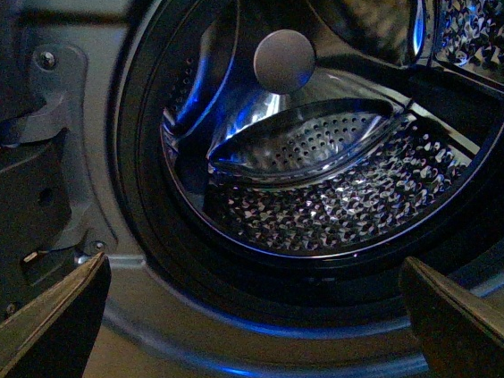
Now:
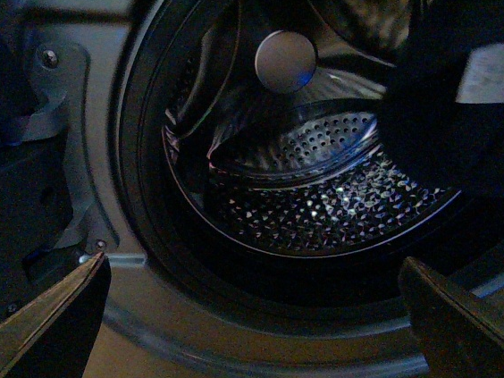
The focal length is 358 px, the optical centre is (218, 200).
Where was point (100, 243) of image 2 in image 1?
[99, 244]
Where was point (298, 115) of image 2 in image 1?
[296, 115]
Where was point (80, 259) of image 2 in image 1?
[79, 260]
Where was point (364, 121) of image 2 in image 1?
[363, 120]
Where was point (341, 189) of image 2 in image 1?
[341, 188]
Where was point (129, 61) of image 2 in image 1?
[126, 61]
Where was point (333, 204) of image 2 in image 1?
[333, 203]
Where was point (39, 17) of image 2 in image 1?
[37, 18]
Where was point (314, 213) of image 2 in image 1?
[313, 212]
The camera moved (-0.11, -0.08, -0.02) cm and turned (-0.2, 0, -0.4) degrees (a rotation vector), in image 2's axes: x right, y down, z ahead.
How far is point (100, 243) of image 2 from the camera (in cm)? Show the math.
Same point in image 1: (99, 244)
Lens distortion: small
Corrected for the turn = (99, 244) rotated by (0.2, 0, 0.4) degrees = (99, 242)
Shift in x = 99 - 100 = -1 px, too small to triangulate
Estimated depth ≈ 28.5 cm
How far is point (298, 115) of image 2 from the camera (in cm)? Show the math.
Same point in image 1: (296, 115)
Lens distortion: small
Corrected for the turn = (296, 115) rotated by (0.2, 0, 0.4) degrees = (297, 114)
Shift in x = 297 - 298 = -1 px, too small to triangulate
Estimated depth ≈ 68.6 cm
